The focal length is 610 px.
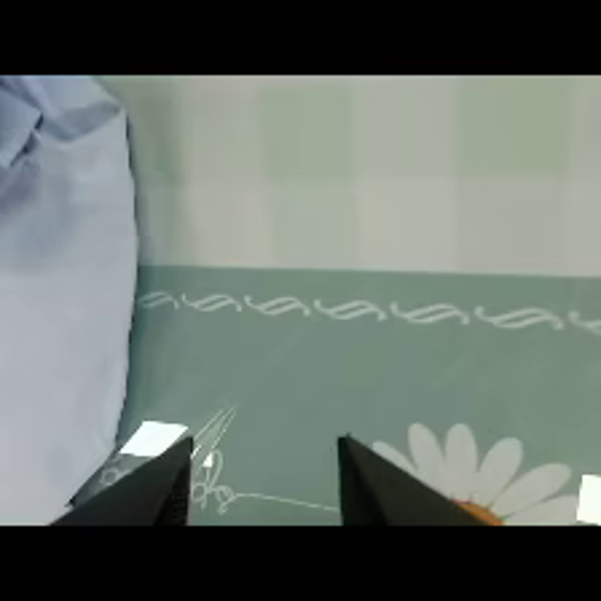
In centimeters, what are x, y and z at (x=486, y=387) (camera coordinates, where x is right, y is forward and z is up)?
(9.7, 26.4, -2.3)

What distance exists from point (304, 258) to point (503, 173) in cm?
8.8

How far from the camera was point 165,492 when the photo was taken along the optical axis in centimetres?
15.4

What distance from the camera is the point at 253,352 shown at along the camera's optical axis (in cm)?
30.6

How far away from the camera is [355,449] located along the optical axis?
183 mm

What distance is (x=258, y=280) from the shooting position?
0.952ft

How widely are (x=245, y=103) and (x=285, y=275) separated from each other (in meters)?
0.076

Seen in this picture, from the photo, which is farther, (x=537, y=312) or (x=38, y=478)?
(x=38, y=478)

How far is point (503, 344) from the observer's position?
0.255 m

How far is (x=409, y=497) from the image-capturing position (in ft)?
0.481

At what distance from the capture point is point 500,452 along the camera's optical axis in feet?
0.890

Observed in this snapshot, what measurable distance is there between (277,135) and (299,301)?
0.244 feet

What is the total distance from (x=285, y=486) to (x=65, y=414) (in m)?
0.142

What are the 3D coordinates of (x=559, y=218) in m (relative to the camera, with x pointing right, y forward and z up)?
(0.112, 0.231, 0.043)

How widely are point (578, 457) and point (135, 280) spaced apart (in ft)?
0.725

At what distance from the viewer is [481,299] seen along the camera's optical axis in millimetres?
252

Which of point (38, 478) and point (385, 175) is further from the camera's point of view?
point (38, 478)

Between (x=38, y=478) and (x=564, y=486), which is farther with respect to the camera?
(x=38, y=478)

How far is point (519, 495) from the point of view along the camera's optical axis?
0.275 meters

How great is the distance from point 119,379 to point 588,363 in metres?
0.236

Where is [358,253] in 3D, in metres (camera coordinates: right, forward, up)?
(0.042, 0.266, 0.035)
